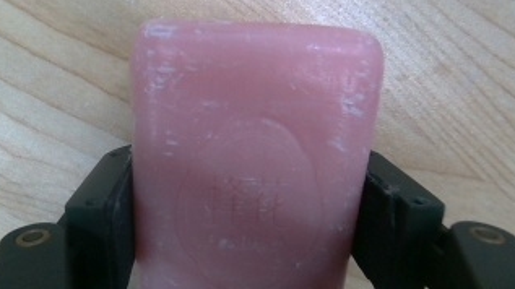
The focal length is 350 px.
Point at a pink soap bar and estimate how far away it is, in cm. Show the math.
Pixel: (255, 93)
Endpoints: (134, 175), (361, 184)
Apparent span = sqrt((361 - 134)^2 + (184 - 175)^2) = 227 px
Real span ≈ 4.5 cm
Distance = focal length * real span / apparent span = 350 * 4.5 / 227 = 6.9 cm
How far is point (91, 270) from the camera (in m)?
0.068
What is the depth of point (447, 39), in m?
0.092
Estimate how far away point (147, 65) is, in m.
0.064
